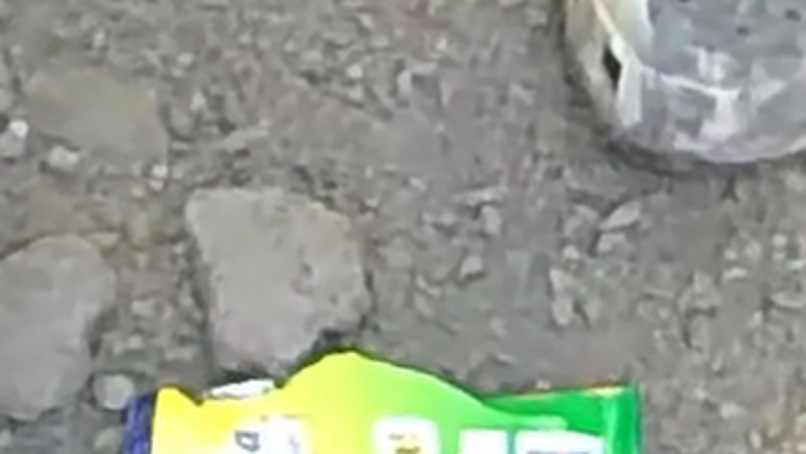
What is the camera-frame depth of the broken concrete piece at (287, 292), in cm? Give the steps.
Edge pixels: (271, 186), (271, 374)
Physical size parallel to the image plane ≈ 5.9 cm
Apparent size = 374 - 186 = 188 px
Focal length ≈ 1850 px
Distance from the camera = focal length * physical size / apparent size = 1850 * 5.9 / 188 = 58.1 cm
